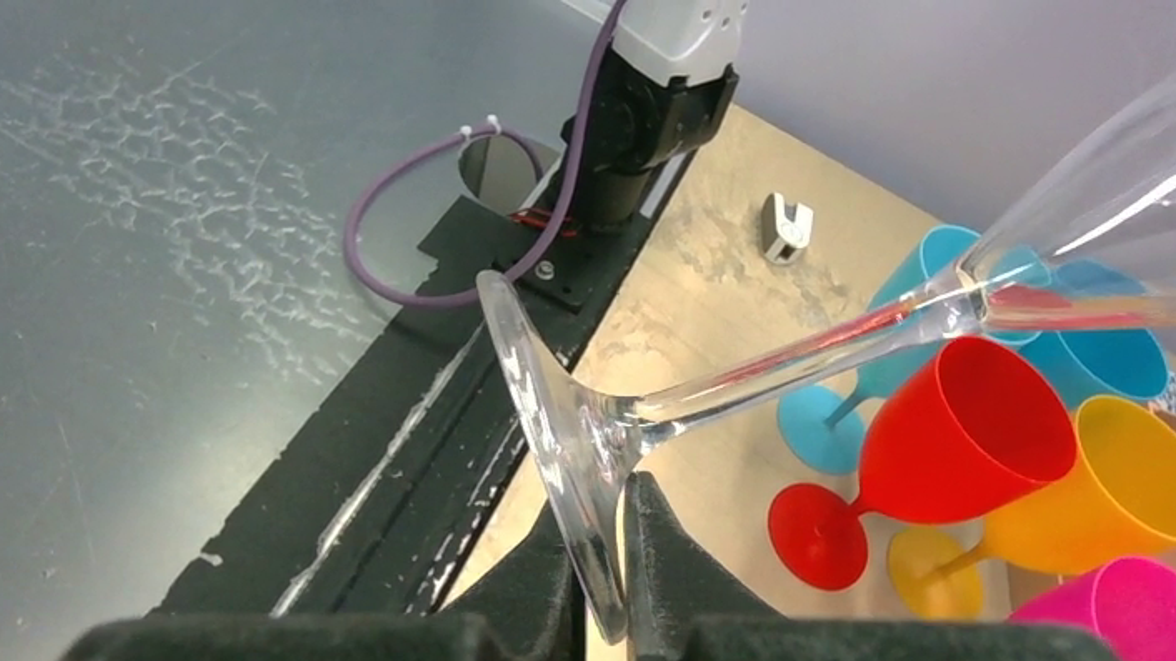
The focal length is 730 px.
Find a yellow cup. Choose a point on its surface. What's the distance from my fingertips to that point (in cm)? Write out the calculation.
Where the fingertips would meet: pixel (608, 485), depth ≈ 15.0 cm
Yellow cup: pixel (1135, 475), depth ≈ 39.4 cm
Ahead = object depth − fingertip depth = 39.4 − 15.0 = 24.4 cm
Right of the fingertips ≈ 28.7 cm
Down from the fingertips ≈ 2.0 cm
Total distance = √(ahead² + right² + down²) = √(24.4² + 28.7² + 2.0²) = 37.7 cm
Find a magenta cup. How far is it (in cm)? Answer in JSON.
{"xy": [1135, 603], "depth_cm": 34.2}
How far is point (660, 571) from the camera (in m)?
0.092
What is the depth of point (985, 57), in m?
0.639
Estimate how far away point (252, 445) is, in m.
0.381
